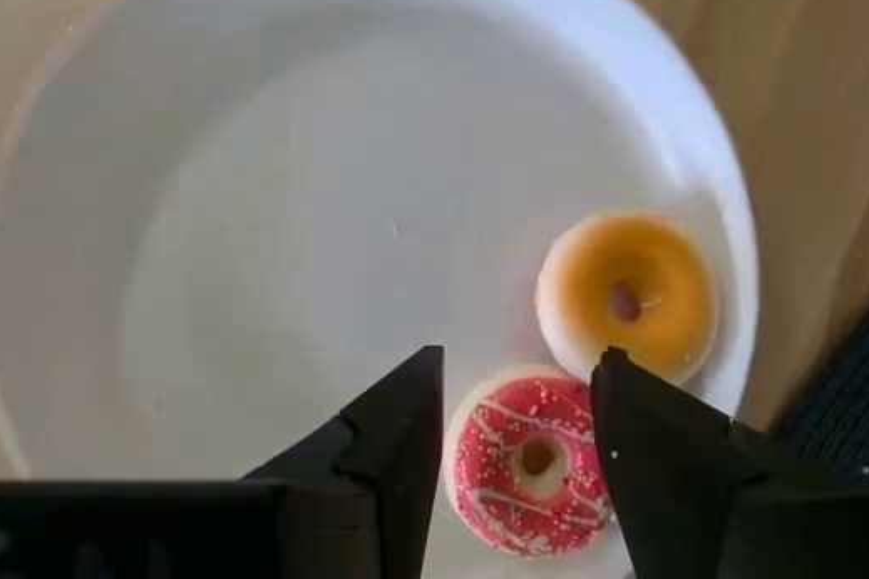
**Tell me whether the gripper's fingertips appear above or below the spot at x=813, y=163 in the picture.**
Below.

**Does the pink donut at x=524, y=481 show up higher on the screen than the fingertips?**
No.

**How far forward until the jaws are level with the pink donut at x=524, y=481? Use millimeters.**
24 mm.

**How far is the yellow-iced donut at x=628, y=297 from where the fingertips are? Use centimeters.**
5.3 cm.

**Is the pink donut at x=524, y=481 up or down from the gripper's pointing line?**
Down.

